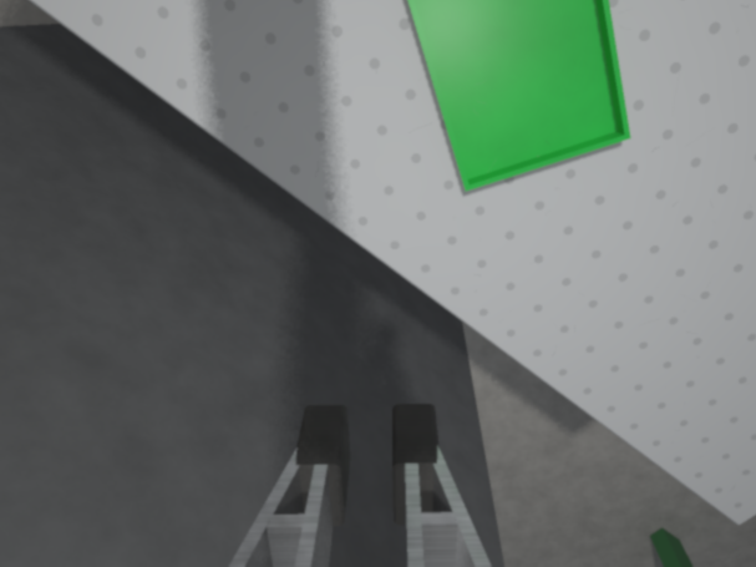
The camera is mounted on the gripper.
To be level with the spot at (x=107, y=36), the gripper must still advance 12 in.
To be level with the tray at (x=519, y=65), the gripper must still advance 12 in.
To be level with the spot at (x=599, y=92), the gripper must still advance 12 in.
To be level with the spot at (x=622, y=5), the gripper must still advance 12 in.
